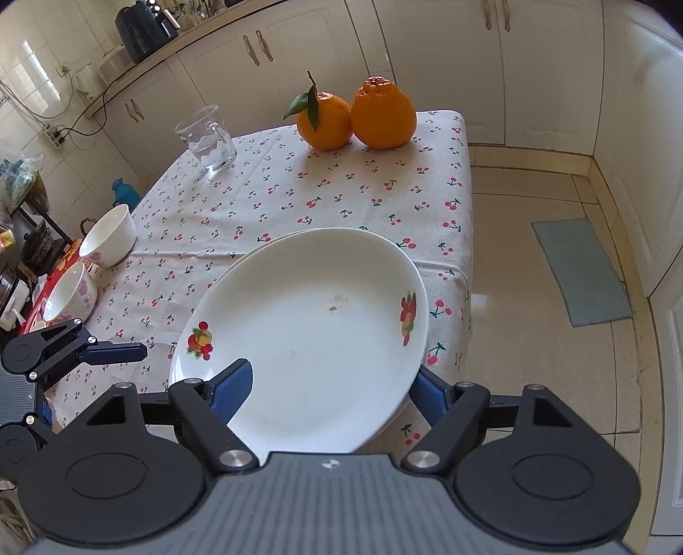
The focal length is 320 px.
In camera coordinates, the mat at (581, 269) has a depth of 28.3 in.
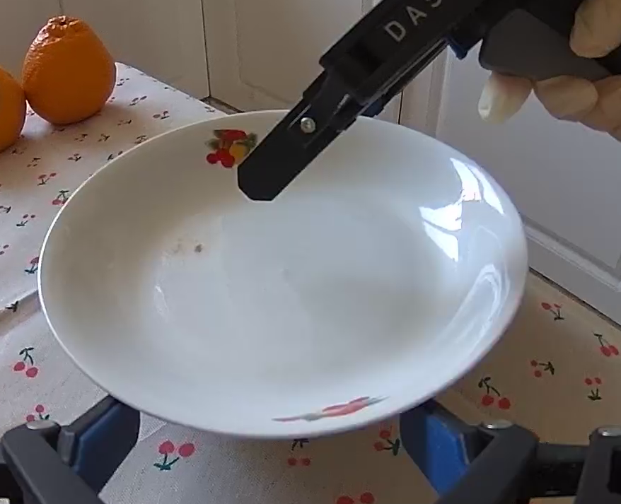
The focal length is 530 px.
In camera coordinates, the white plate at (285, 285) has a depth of 7.6 in.
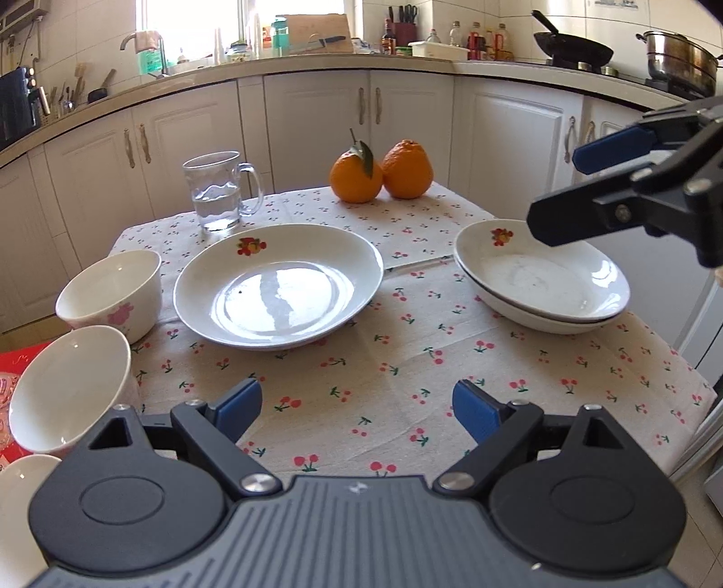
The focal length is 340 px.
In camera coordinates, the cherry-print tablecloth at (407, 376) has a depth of 8.8 in.
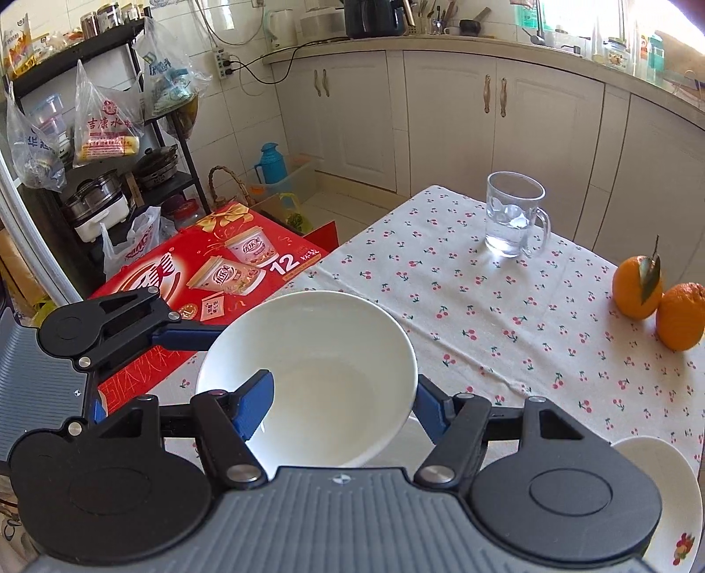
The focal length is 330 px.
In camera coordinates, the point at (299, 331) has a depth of 6.8 in.
